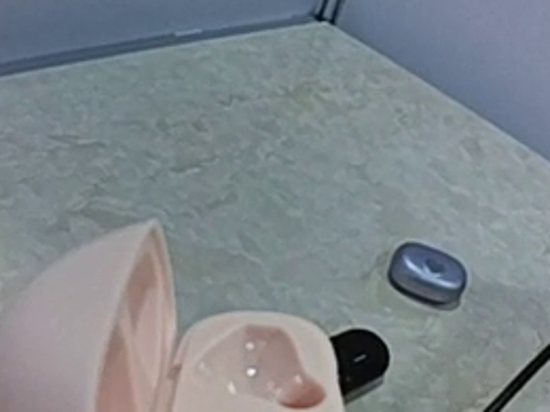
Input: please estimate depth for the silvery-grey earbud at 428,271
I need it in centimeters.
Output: 55.0 cm
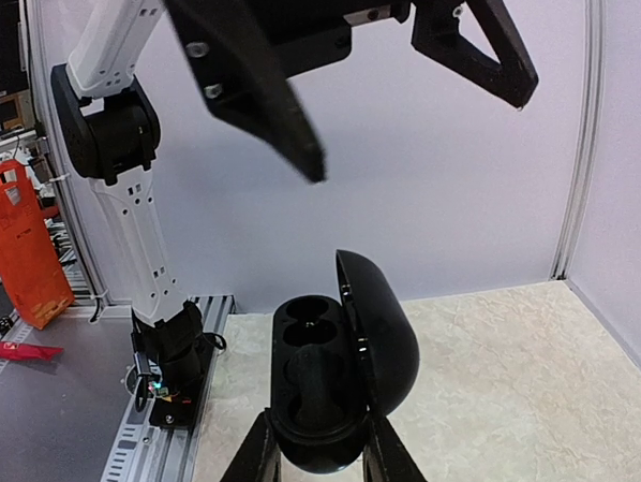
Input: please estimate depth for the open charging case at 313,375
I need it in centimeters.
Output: 8.7 cm
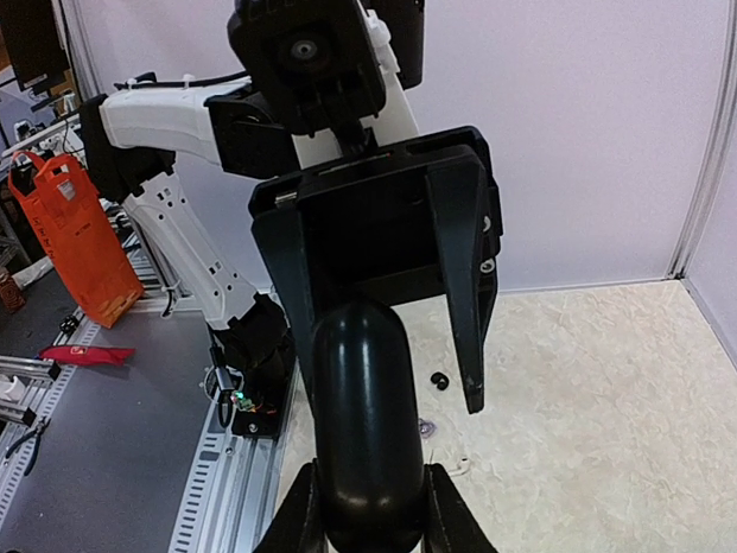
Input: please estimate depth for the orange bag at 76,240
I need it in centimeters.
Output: 61.0 cm
